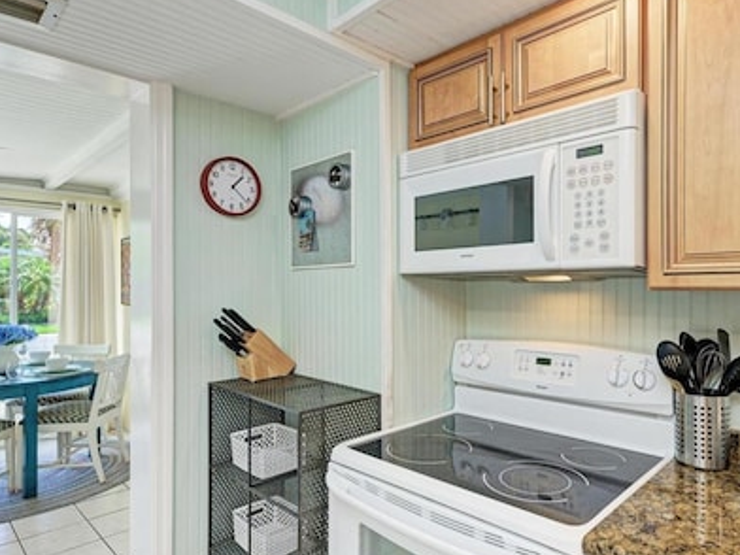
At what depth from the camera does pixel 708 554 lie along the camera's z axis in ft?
2.72

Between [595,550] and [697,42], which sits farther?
[697,42]

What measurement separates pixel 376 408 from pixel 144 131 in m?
1.30

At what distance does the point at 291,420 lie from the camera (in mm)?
1878

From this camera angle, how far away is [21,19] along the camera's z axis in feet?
4.78

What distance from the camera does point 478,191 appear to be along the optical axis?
1462mm

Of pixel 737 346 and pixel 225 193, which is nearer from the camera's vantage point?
pixel 737 346

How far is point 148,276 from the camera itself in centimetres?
190

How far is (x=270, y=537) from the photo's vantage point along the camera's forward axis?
5.87ft

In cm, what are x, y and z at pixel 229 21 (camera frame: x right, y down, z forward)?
(-38, -71, 148)

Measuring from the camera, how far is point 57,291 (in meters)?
5.30

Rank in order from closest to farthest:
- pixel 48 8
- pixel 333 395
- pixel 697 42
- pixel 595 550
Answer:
pixel 595 550 < pixel 697 42 < pixel 48 8 < pixel 333 395

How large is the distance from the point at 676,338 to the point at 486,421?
680 mm

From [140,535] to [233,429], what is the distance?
0.48m

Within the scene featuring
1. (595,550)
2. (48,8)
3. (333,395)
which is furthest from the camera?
(333,395)

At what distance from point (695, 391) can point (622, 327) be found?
0.30m

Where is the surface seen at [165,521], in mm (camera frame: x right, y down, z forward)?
(-715, 869, 1876)

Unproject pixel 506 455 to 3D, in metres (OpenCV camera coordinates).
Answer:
(0.39, 0.51, 1.40)

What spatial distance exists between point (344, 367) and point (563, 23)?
131 cm

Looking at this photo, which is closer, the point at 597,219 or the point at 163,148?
the point at 597,219

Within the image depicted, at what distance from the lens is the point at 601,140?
3.85 feet

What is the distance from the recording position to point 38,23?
1480mm

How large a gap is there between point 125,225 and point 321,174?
4059 mm
